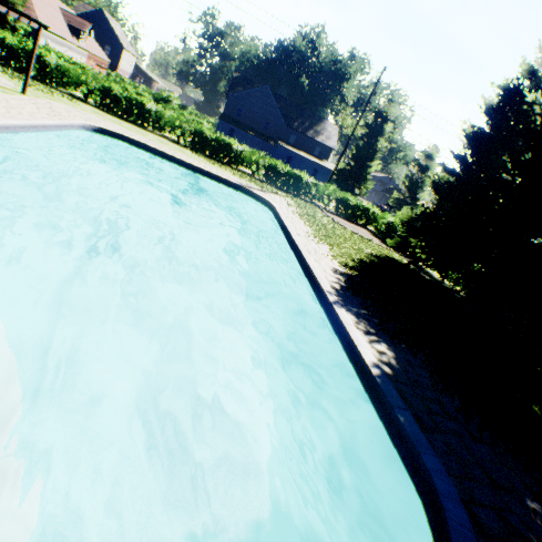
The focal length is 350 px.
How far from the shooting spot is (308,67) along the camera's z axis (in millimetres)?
71312

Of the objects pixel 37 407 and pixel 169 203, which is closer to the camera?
pixel 37 407

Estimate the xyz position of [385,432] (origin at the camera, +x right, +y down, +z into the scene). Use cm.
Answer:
(180, 251, 562)

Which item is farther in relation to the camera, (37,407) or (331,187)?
(331,187)

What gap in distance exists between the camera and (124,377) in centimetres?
694

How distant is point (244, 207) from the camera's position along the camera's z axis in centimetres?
2048

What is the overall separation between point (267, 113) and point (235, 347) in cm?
5741

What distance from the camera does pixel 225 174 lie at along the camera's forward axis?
2175 centimetres

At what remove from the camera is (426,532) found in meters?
4.30

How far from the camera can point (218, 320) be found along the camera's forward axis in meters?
10.7

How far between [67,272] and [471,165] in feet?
58.9

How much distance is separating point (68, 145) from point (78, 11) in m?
70.2

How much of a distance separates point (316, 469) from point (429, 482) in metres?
2.72

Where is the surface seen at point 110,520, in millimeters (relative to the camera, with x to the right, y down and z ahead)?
(-1954, 3033, 4617)

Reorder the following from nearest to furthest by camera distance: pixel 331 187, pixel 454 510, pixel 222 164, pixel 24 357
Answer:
pixel 454 510 < pixel 24 357 < pixel 222 164 < pixel 331 187

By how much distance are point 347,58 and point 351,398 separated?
82.8m

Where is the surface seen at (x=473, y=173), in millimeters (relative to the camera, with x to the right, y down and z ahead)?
(10492, -5073, 17604)

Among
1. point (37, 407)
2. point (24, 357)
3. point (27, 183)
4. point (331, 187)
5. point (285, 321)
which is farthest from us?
point (331, 187)

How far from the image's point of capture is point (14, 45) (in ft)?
74.1

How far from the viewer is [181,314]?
10086 mm

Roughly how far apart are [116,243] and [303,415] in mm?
8869

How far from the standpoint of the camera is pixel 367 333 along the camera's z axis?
8020mm

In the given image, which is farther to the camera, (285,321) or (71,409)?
(285,321)
